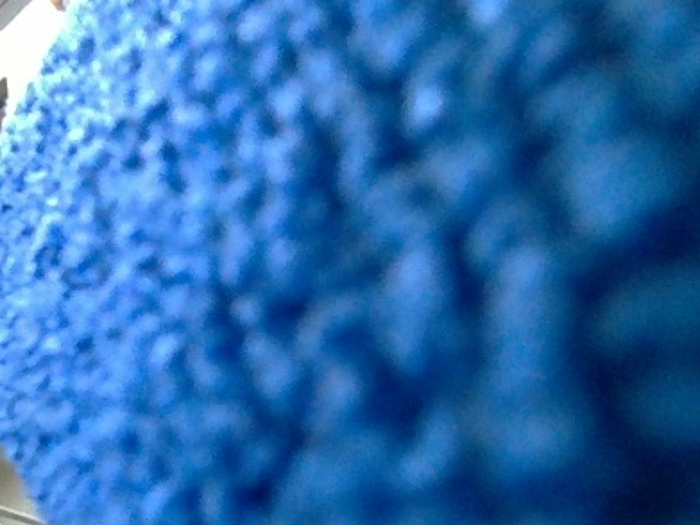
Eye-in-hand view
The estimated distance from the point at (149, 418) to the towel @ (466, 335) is 28 mm.
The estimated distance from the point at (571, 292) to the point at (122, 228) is 40 mm.
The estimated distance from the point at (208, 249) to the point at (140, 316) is 9 mm.
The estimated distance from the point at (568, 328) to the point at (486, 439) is 9 mm.
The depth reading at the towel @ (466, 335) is 51 mm.
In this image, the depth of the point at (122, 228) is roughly 65 mm.
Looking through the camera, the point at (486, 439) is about 48 mm away.
